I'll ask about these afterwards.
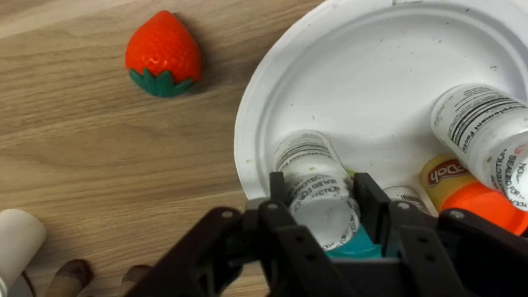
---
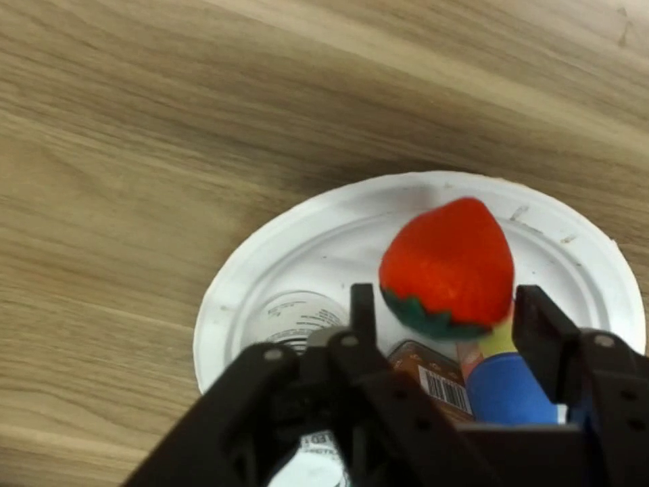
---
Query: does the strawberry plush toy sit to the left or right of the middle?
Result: right
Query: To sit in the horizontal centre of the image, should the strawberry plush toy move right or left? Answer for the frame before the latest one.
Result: right
